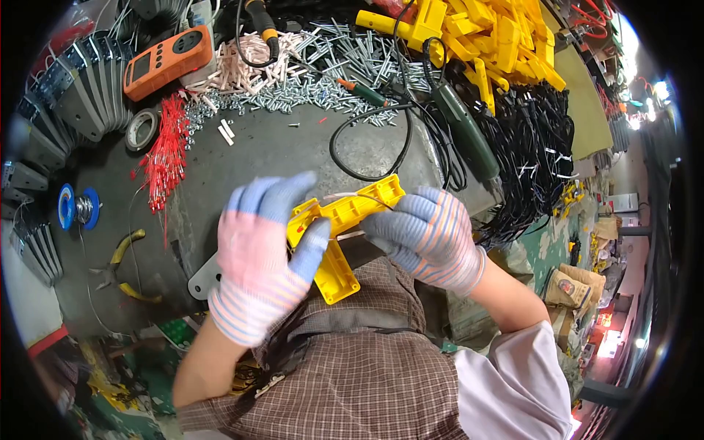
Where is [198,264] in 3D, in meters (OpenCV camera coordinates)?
(-0.170, 0.056, 0.224)

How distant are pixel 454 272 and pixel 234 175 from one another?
25.6cm

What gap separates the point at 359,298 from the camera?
0.346m

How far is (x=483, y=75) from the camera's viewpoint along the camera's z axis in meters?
0.273

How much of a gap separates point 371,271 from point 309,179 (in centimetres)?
29.8

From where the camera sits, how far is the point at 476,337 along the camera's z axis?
1.677 feet

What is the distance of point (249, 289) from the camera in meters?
0.145

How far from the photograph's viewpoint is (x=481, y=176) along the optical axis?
1.150ft

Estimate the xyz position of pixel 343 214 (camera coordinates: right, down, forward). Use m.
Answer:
(0.002, -0.002, 0.258)

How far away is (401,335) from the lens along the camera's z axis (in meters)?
0.294

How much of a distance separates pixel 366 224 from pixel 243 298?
4.78 inches

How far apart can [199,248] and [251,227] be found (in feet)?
0.435

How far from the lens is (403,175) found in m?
0.305

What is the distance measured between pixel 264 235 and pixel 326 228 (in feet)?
0.180

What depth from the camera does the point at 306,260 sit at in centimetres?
16.8

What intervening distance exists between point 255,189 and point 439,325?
2.471 feet

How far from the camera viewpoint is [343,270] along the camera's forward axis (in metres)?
0.260

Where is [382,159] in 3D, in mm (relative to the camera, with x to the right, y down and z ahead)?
(54, -77, 295)
